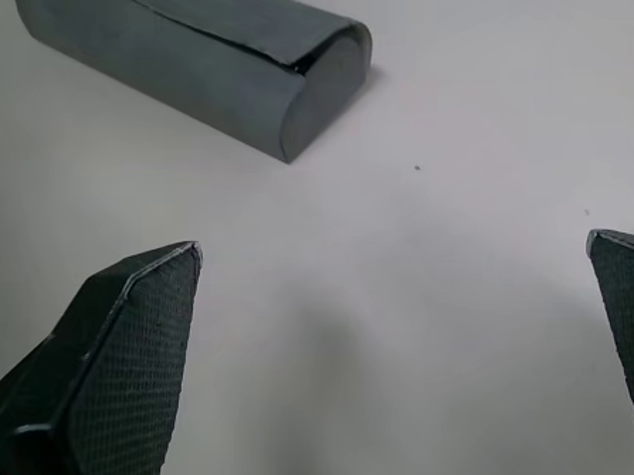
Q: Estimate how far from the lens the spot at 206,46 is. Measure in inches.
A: 8.1
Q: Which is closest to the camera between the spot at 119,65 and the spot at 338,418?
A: spot at 338,418
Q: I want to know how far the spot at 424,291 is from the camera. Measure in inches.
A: 6.9
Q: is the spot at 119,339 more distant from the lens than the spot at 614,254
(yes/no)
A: no
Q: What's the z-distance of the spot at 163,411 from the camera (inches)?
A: 3.2
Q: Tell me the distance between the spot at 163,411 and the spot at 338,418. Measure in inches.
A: 3.0
